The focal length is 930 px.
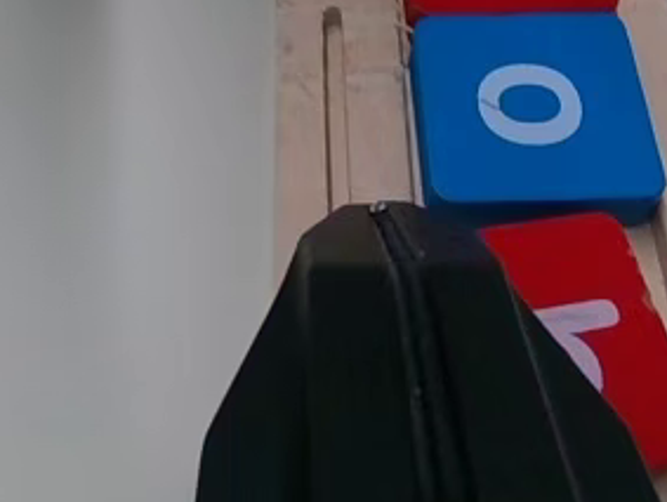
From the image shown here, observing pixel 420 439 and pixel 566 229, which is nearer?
pixel 420 439

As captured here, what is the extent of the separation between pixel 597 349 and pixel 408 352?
5.0cm

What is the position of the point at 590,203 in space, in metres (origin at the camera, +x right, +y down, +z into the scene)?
(0.034, -0.006, 0.125)

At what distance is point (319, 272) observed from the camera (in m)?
0.076

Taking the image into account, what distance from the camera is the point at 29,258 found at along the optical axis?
13.6 cm

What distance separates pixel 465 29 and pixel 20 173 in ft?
0.234

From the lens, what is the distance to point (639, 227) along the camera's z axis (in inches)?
5.14

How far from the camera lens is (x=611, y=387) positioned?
0.365 feet

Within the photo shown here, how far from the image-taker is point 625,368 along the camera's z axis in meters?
0.112

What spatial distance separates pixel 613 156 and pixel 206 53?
67 millimetres

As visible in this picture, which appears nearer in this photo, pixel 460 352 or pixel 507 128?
pixel 460 352

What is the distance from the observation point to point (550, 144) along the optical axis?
0.127 meters

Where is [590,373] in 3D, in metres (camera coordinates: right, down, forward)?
(0.030, 0.014, 0.111)

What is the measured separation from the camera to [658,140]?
0.135 meters

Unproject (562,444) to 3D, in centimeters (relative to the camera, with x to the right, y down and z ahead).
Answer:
(1.5, 1.3, 6.6)

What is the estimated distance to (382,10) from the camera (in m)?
0.144

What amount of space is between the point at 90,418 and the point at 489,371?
0.074 meters

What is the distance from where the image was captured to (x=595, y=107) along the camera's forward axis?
5.09 inches

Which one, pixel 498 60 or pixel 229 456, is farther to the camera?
pixel 498 60

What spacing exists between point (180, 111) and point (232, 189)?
0.017 m
